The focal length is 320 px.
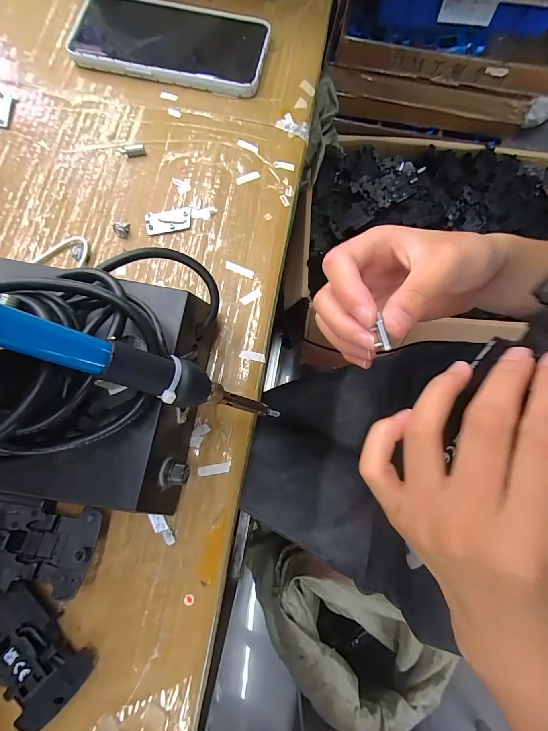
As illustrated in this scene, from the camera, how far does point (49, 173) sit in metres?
0.258

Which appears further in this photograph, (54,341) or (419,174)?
(419,174)

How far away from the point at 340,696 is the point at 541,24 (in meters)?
1.341

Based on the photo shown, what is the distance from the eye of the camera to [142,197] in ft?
0.832

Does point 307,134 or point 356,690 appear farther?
point 356,690

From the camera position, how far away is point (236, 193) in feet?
0.845

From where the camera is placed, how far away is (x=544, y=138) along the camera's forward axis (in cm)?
127.8

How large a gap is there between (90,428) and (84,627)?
130 millimetres

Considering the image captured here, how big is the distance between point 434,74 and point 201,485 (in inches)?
35.75

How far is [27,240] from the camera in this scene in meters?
0.244

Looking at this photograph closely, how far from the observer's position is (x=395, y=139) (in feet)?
2.483

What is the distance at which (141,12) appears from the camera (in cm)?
29.5

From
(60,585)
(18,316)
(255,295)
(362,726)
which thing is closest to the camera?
(18,316)

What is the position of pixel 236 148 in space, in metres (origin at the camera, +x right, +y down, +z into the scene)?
(-0.031, -0.182, 0.266)

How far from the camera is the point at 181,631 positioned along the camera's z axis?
0.627 ft

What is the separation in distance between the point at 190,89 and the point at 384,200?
506 millimetres

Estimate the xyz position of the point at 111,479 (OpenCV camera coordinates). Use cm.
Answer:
(-8.2, 5.7, 16.0)

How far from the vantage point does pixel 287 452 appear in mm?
406

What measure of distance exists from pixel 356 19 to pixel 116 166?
0.717 m

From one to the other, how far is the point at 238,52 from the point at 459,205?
0.542m

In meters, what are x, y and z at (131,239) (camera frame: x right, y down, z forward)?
(-0.110, -0.097, 0.246)

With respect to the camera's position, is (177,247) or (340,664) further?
(340,664)

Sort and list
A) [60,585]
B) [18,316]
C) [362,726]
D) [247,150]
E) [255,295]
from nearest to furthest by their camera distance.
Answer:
[18,316] < [60,585] < [255,295] < [247,150] < [362,726]
